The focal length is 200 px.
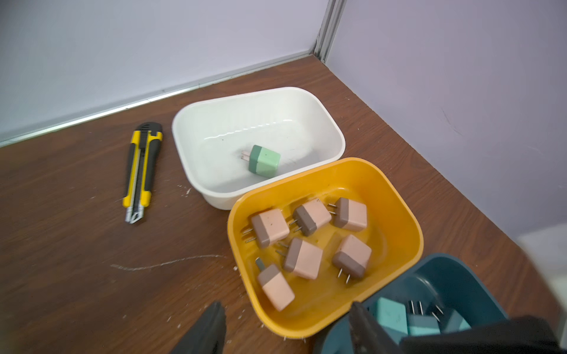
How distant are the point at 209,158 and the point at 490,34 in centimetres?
50.9

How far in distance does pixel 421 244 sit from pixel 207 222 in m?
0.296

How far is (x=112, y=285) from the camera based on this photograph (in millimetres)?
240

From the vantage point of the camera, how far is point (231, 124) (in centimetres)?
36.0

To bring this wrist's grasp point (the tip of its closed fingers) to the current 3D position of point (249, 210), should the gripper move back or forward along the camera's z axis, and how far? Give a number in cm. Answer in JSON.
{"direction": "forward", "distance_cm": 18.0}

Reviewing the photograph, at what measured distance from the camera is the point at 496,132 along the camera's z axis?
0.375m

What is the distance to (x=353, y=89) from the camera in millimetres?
562

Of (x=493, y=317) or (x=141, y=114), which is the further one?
(x=141, y=114)

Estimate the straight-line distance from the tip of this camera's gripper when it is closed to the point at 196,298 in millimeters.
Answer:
202

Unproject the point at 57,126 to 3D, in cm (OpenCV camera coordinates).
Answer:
(-36.7, -10.1, 32.2)

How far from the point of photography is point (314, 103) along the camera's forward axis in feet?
1.172

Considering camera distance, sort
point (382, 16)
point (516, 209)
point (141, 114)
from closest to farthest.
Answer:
point (141, 114), point (516, 209), point (382, 16)

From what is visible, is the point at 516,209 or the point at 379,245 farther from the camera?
the point at 516,209

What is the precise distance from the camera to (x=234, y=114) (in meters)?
0.348

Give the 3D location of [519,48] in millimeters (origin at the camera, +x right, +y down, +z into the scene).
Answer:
(373, -216, 316)

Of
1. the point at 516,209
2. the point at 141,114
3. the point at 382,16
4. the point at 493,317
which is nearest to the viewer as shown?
the point at 493,317

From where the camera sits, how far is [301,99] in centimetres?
37.0

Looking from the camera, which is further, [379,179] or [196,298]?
[379,179]

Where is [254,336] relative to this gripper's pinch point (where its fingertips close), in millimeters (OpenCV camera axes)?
(-36, 112, 146)

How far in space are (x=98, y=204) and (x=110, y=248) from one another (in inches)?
2.62

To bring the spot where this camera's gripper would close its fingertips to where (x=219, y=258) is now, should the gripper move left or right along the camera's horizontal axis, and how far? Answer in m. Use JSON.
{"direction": "left", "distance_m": 0.089}

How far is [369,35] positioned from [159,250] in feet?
1.967

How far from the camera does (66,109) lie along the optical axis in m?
0.330

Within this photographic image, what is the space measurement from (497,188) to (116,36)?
0.733 metres

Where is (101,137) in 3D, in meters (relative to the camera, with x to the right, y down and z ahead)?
(-0.297, -0.084, 0.324)

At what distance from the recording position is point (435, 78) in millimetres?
411

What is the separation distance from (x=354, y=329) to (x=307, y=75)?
544 mm
